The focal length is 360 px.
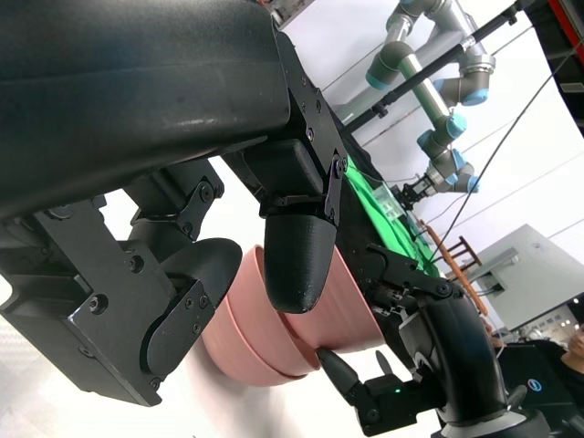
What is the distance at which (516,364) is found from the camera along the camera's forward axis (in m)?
1.474

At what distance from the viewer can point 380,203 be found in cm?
110.0

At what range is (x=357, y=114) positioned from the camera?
5.538ft

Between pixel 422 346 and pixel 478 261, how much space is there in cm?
131.1

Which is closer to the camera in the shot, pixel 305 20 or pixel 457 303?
pixel 457 303

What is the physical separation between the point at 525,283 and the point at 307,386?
140.3 centimetres

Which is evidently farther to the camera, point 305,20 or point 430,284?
point 305,20

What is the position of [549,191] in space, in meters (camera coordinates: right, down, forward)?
(1.409, -0.155, 1.997)

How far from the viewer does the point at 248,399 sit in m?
0.311

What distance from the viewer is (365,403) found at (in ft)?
0.701

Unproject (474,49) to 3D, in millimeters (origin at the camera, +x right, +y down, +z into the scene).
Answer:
(802, -767, 1623)

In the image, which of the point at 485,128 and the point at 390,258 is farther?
the point at 485,128

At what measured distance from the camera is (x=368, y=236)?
1.012 meters

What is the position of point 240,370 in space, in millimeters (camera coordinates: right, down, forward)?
(-43, 114, 272)

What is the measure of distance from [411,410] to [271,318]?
0.105 metres

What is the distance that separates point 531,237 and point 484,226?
0.493 meters

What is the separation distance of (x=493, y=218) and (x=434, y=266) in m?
0.873

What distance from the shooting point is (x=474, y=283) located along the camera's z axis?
161.5cm

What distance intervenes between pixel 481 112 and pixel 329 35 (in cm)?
90.4

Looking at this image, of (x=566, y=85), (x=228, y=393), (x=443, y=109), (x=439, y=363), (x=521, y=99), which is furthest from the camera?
(x=566, y=85)

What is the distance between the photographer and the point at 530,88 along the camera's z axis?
184.9cm

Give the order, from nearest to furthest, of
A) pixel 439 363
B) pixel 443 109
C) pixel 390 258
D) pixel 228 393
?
pixel 439 363 < pixel 390 258 < pixel 228 393 < pixel 443 109

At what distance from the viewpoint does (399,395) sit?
21.7 centimetres
